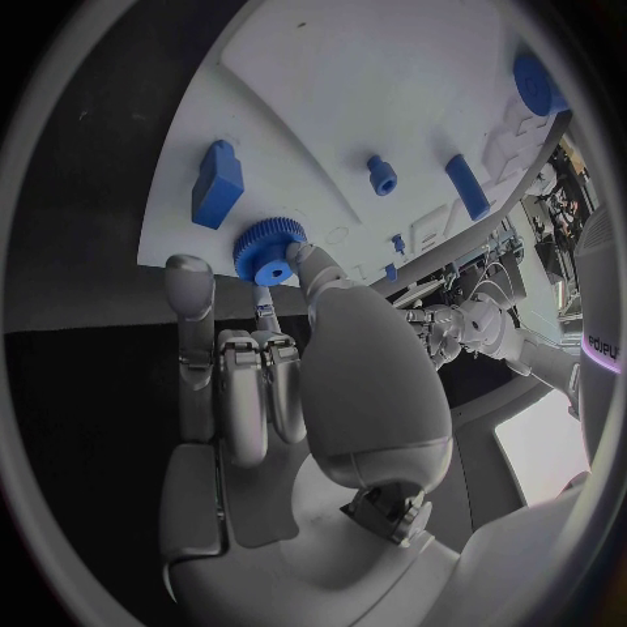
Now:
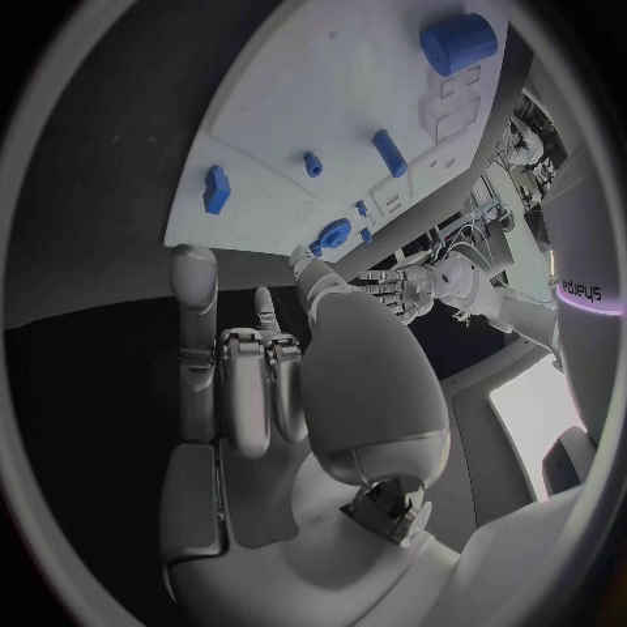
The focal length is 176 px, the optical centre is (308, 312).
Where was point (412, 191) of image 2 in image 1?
[447, 228]
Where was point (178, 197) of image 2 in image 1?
[155, 198]
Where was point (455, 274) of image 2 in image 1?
[486, 322]
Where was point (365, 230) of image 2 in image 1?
[390, 266]
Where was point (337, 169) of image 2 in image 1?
[395, 192]
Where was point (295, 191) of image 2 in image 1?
[333, 212]
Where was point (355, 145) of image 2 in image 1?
[426, 166]
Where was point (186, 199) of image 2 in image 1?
[166, 200]
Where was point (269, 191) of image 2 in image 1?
[298, 206]
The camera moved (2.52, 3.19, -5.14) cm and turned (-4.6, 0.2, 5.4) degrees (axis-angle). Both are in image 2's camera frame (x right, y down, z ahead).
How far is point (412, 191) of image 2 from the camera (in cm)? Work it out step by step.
In image 1: (447, 228)
Lens distortion: too large to triangulate
Depth ≈ 25.7 cm
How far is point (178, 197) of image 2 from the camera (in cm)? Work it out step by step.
In image 1: (155, 198)
Lens distortion: too large to triangulate
Depth ≈ 10.7 cm
